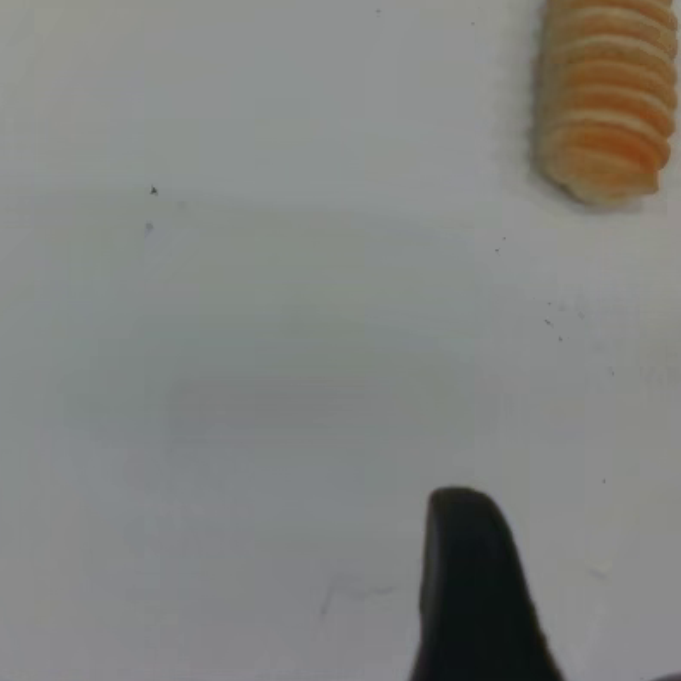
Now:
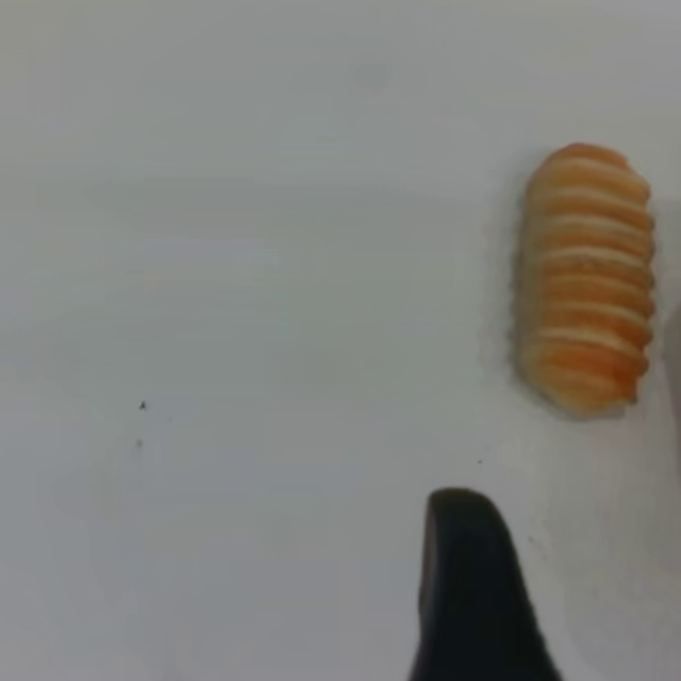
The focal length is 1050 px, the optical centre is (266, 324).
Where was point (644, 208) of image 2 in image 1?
[668, 8]
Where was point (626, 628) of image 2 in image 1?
[643, 404]
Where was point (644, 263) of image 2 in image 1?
[668, 58]
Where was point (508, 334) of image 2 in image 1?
[526, 132]
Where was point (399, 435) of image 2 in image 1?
[414, 224]
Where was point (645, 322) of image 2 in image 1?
[669, 112]
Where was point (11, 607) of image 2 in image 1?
[18, 374]
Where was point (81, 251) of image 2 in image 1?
[90, 47]
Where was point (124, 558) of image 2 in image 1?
[133, 331]
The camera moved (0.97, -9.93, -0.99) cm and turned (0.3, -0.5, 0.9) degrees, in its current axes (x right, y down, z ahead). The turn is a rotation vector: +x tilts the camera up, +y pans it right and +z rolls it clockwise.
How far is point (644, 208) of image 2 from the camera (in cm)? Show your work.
Match in image 1: (668, 8)
Lens distortion: small
With the camera's turn undone = (668, 8) rotated by (-0.3, 0.5, -0.9) degrees = (673, 7)
Disparity in y = 7 - 208 = -201 px
Pixels from centre = 7 - 324 = -317 px
Depth = (focal length · move down - pixels from centre · move ahead) / disparity = (1050 · (-9.93) - (-317) · (-0.99)) / (-201) = (-10426.5 - 313.83) / (-201) = -10740.33 / (-201) = 53.4 cm
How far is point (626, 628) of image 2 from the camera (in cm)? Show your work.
Match in image 1: (643, 404)
Lens distortion: small
With the camera's turn undone = (643, 404) rotated by (-0.3, 0.5, -0.9) degrees = (655, 404)
Disparity in y = 404 - 628 = -224 px
Pixels from centre = 404 - 324 = 80 px
Depth = (focal length · move down - pixels from centre · move ahead) / disparity = (1050 · (-9.93) - 80 · (-0.99)) / (-224) = (-10426.5 - (-79.2)) / (-224) = -10347.3 / (-224) = 46.2 cm
